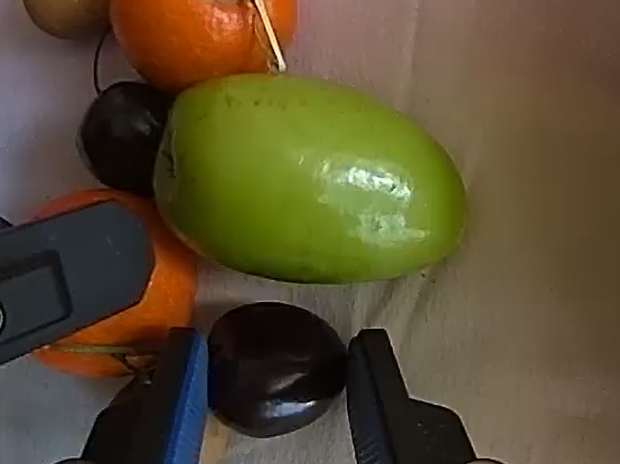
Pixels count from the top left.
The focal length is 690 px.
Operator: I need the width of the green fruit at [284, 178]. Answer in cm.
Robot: 3.4 centimeters
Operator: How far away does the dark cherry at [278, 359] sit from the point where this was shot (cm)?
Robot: 12.3 centimeters
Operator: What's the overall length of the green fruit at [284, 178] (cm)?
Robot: 5.5 centimeters
